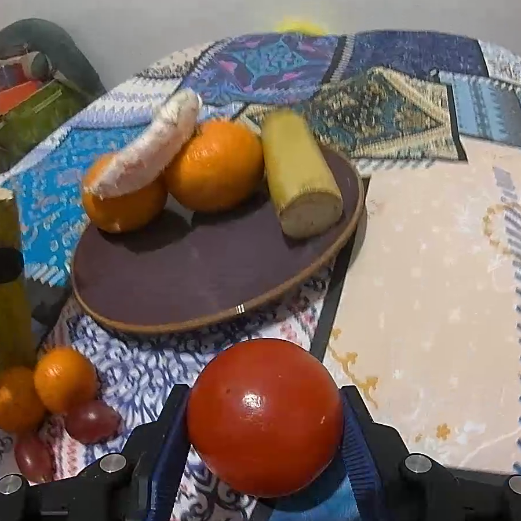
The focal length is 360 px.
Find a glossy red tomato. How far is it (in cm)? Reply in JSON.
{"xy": [265, 418], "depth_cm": 8.9}
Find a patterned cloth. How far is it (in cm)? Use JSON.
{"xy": [505, 284], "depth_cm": 15.6}
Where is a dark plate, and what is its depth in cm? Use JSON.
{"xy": [203, 273], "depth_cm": 19.9}
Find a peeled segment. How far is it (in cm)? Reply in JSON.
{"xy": [148, 148], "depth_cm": 17.8}
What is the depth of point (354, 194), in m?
0.19
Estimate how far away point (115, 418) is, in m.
0.15
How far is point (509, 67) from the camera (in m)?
0.30
